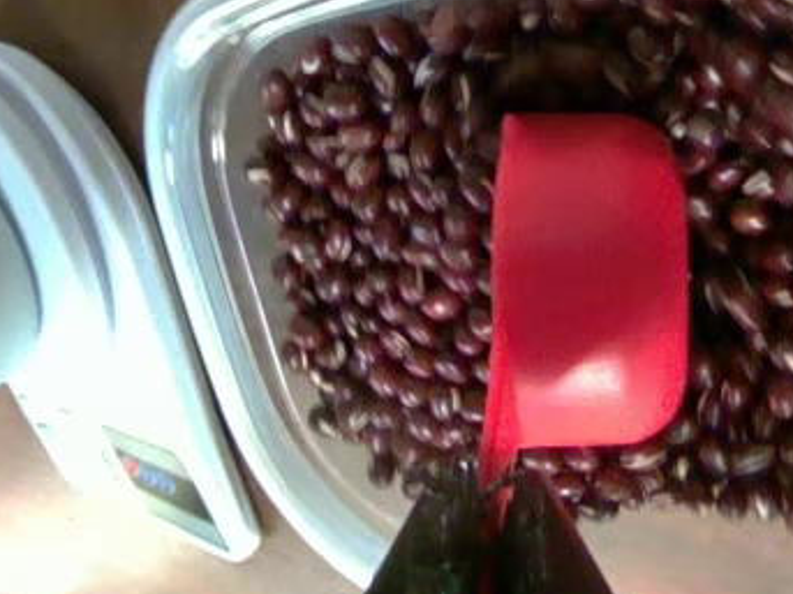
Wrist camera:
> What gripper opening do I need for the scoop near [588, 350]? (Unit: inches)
1.1 inches
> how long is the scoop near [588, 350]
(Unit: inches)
1.9 inches
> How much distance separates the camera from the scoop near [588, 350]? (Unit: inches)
3.9 inches
